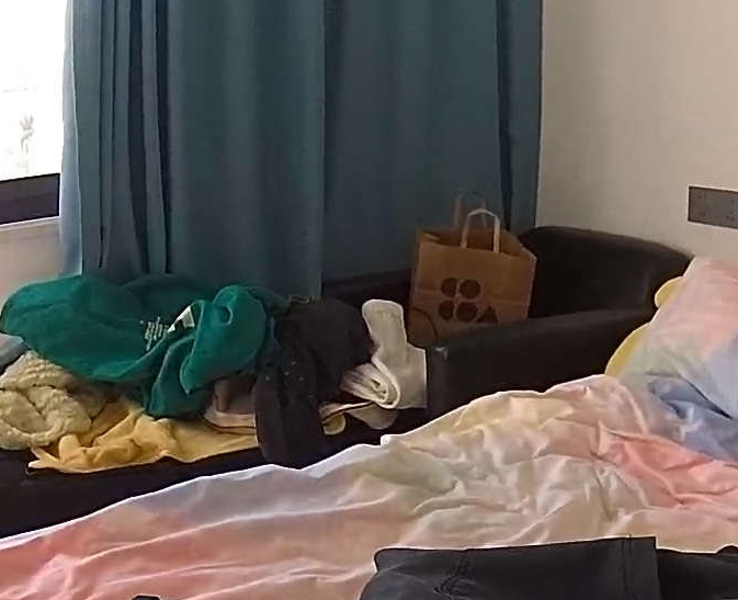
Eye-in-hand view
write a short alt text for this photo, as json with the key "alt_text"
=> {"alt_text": "a messy bedroom corner with a rumpled bed, clothes piled on a black sofa and blue curtains behind"}
Of the surface at (699, 516) and the surface at (588, 212), is the latter farther from the camera? (Y/N)
=> Y
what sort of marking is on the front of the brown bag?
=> it has a dark printed design made of simple rounded shapes and a triangle.
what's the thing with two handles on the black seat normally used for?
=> it's a paper bag, normally used for carrying shopping or takeaway.
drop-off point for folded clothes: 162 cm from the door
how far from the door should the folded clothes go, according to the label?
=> the label says they should go 162 cm from the door.
